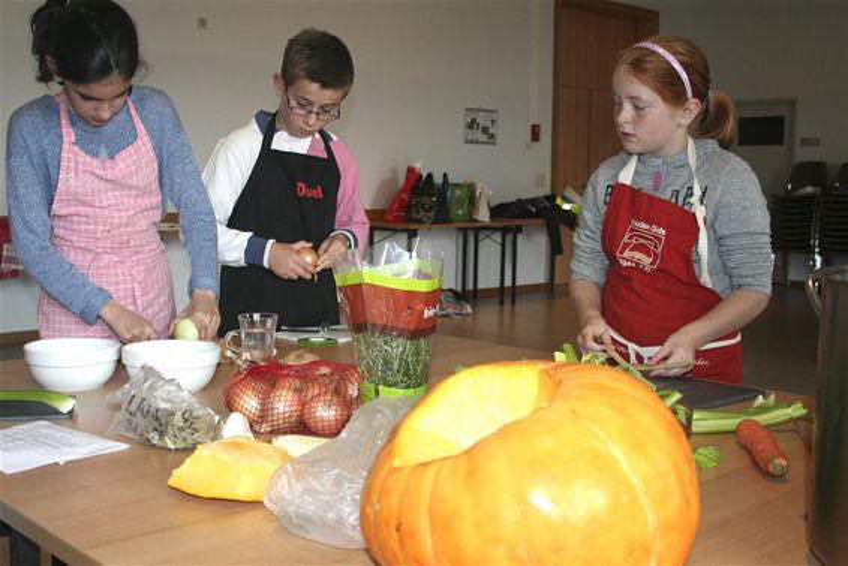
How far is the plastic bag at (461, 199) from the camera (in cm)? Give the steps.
Opposite edges: (462, 182), (462, 221)
Real size ≈ 34.8 cm
Size in pixels = 221 - 182 = 39 px
Focal length ≈ 930 px
Distance = focal length · real size / size in pixels = 930 · 34.8 / 39 = 829.8 cm
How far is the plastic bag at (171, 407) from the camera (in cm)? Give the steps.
Opposite edges: (116, 390), (210, 441)
Real size ≈ 15.0 cm
Size in pixels = √((210 - 116)² + (441 - 390)²) = 107 px
Distance = focal length · real size / size in pixels = 930 · 15.0 / 107 = 130.4 cm
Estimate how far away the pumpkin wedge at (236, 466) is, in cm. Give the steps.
Opposite edges: (167, 482), (290, 457)
Real size ≈ 14.9 cm
Size in pixels = √((290 - 167)² + (482 - 457)²) = 126 px
Distance = focal length · real size / size in pixels = 930 · 14.9 / 126 = 110.0 cm
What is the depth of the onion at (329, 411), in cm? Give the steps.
Opposite edges: (302, 414), (351, 414)
Real size ≈ 7.1 cm
Size in pixels = 351 - 302 = 49 px
Distance = focal length · real size / size in pixels = 930 · 7.1 / 49 = 134.8 cm
